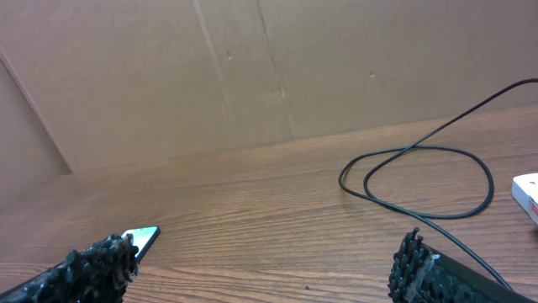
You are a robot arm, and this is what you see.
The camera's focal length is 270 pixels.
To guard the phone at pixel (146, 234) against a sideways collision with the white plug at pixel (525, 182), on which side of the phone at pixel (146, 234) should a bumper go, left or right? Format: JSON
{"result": "right"}
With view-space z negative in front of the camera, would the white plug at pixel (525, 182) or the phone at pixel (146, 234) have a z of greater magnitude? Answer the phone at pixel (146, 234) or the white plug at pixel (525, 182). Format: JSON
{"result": "the phone"}
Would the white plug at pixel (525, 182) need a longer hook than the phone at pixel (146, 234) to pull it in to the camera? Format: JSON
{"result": "no"}
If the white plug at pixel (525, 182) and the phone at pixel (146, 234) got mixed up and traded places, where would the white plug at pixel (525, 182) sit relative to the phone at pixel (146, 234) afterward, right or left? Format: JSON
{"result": "left"}
